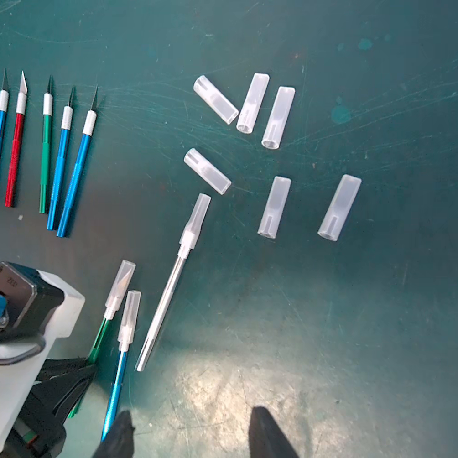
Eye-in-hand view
1. left or right for the whitish protective cap at 345,196
Right.
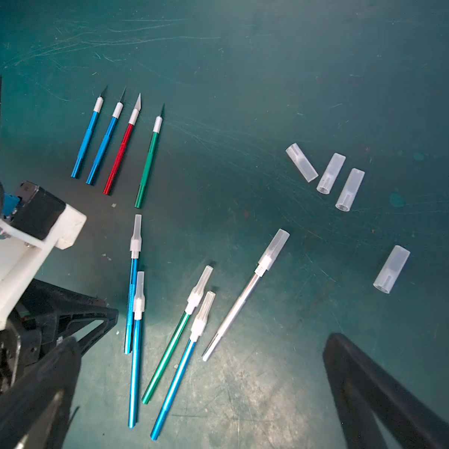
2. left or right for the translucent whitish plastic cap at 390,272
Right.
